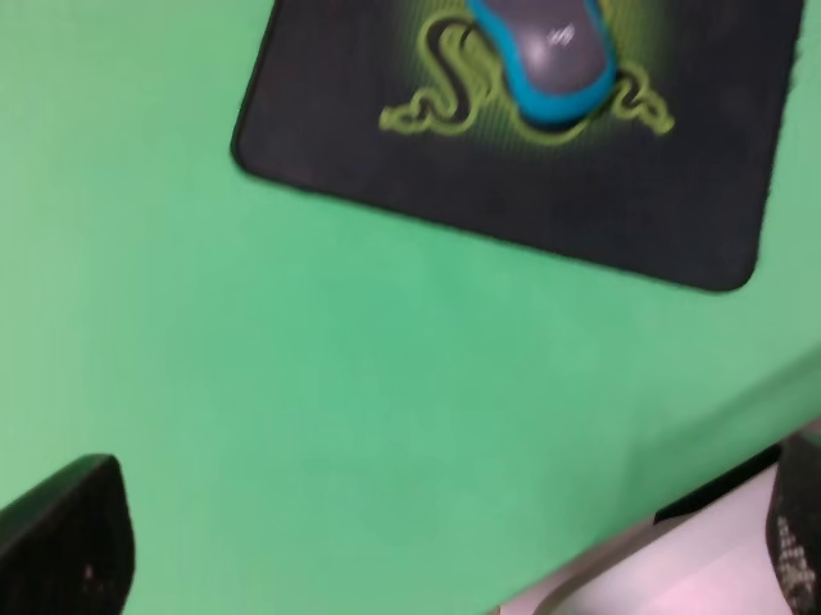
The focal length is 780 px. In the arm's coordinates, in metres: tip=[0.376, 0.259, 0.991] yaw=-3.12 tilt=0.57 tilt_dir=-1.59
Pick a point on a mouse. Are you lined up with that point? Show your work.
Mouse: at (554, 44)
Spot straight below the gripper: (408, 462)
Gap right in the picture ≈ 0.072 m
Gap up in the picture ≈ 0.199 m
Picture right, in the arm's axes = (cos(yaw), sin(yaw)) = (cos(-3.12), sin(-3.12)) = (-1.000, -0.022)
Picture up, in the arm's axes = (-sin(yaw), cos(yaw)) = (0.022, -1.000)
Move = gap right * picture right + gap up * picture up = 0.072 * (-1.000, -0.022) + 0.199 * (0.022, -1.000) = (-0.068, -0.201) m
Goal = tip + move = (0.376, 0.259) + (-0.068, -0.201) = (0.308, 0.058) m
Distance to move = sqrt((-0.068)^2 + (-0.201)^2) = 0.212 m
Lined up (within 0.02 m)? 0.212 >= 0.02, so no
